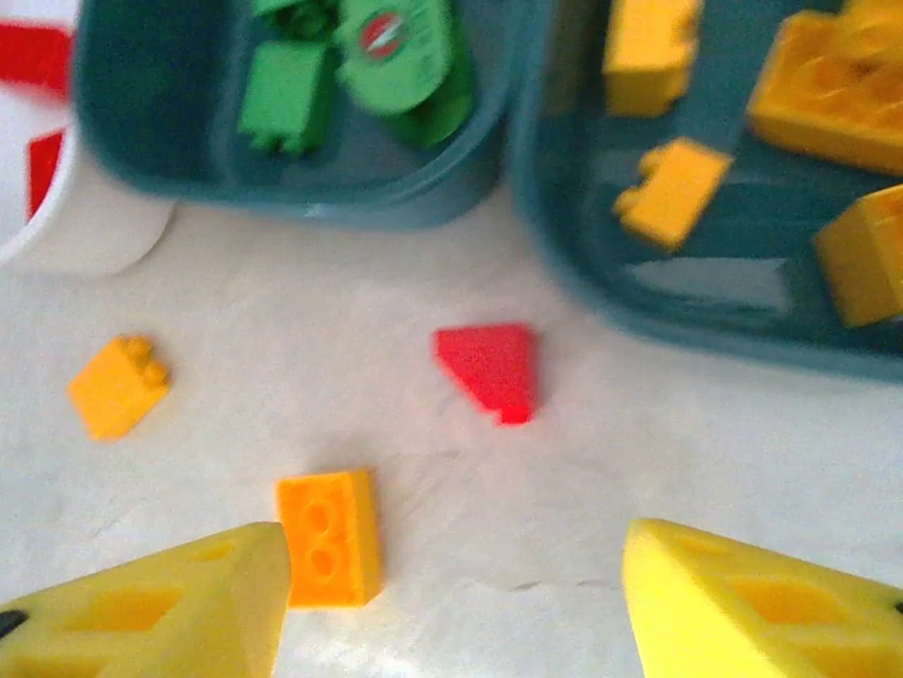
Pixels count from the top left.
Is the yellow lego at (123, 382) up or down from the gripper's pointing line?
down
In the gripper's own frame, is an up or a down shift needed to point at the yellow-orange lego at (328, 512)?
down
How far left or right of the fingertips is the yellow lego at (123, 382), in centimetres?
left: 14.6 cm
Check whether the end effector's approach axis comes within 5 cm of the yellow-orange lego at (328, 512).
no
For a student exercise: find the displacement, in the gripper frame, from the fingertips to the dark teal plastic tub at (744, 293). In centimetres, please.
right: 9.8 cm / up: 0.5 cm / forward: 10.6 cm
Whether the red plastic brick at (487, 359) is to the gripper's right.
yes
